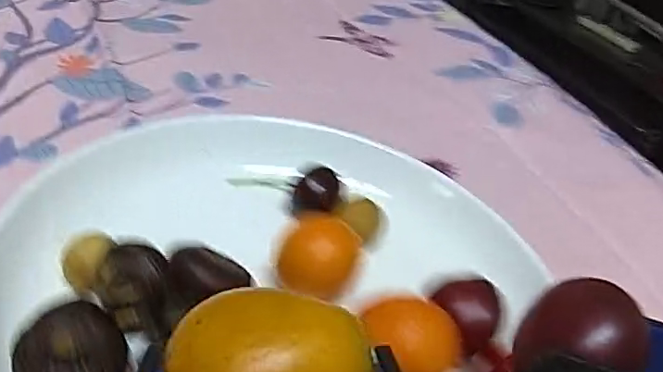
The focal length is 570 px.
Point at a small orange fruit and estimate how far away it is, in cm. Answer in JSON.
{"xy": [318, 254], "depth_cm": 23.5}
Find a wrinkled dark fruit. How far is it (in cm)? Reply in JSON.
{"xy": [71, 358], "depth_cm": 18.3}
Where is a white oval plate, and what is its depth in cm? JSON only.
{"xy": [154, 183], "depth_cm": 28.3}
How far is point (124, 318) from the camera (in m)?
0.205
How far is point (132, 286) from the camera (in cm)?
20.5
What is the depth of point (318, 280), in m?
0.235
